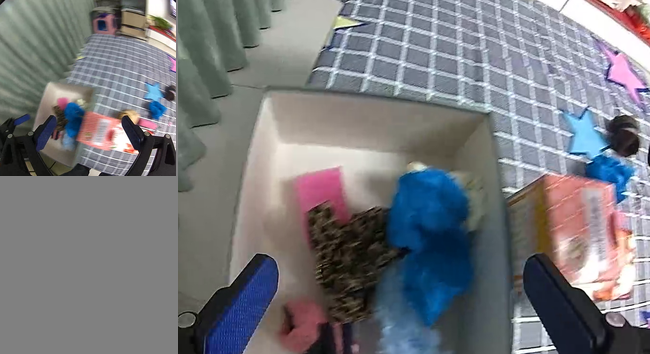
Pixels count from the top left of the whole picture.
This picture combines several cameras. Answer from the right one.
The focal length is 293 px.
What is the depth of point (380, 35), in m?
0.38
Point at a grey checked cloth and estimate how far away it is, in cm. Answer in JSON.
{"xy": [455, 38], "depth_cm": 40.8}
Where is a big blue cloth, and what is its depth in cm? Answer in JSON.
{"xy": [432, 230], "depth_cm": 21.1}
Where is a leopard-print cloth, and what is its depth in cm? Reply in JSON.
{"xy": [348, 258], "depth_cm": 22.1}
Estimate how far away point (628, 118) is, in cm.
40.9
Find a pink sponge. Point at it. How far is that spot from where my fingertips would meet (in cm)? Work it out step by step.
Where the fingertips would meet: pixel (399, 249), depth ≈ 13.1 cm
Pink sponge: pixel (320, 187), depth ≈ 25.8 cm
Ahead = object depth - fingertip depth = 25.8 - 13.1 = 12.7 cm
Right of the fingertips ≈ -7.3 cm
Down from the fingertips ≈ -2.2 cm
Distance = √(ahead² + right² + down²) = √(12.7² + (-7.3)² + (-2.2)²) = 14.8 cm
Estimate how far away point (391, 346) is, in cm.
20.7
